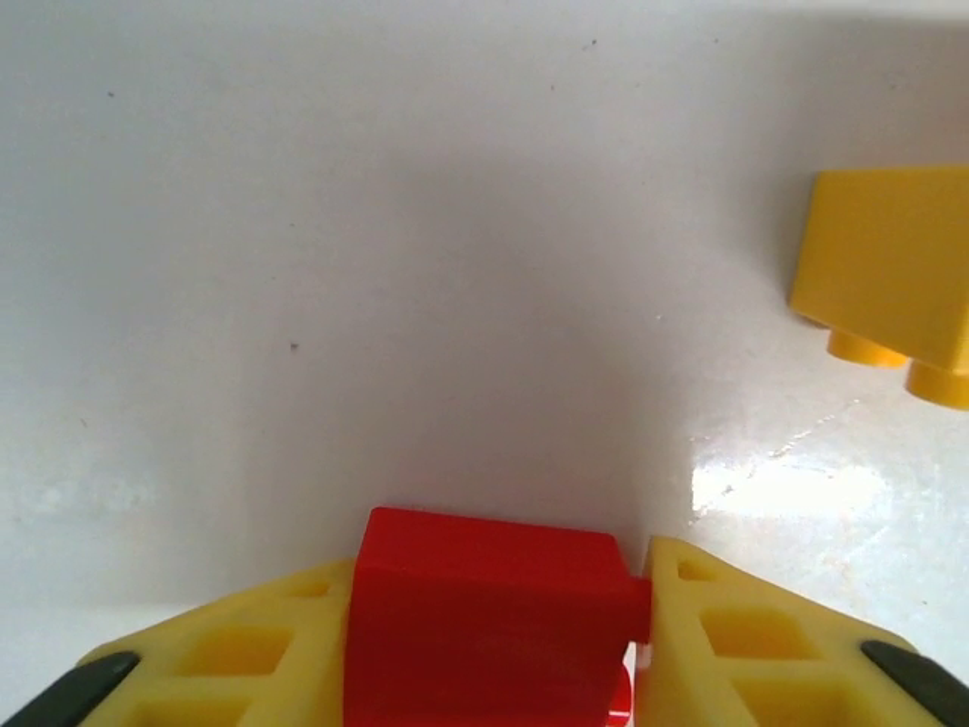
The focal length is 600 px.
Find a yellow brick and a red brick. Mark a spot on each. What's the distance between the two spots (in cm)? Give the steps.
Yellow brick: at (894, 280), depth ~ 6.4 cm
Red brick: at (486, 621), depth ~ 7.9 cm
Offset across the image ~ 6.2 cm
Depth offset = 7.9 - 6.4 = 1.5 cm
Distance = sqrt(offset across the image**2 + depth offset**2) = sqrt(6.2**2 + 1.5**2) = 6.4 cm
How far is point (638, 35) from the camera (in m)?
0.075
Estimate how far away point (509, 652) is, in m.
0.080
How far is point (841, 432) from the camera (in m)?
0.091
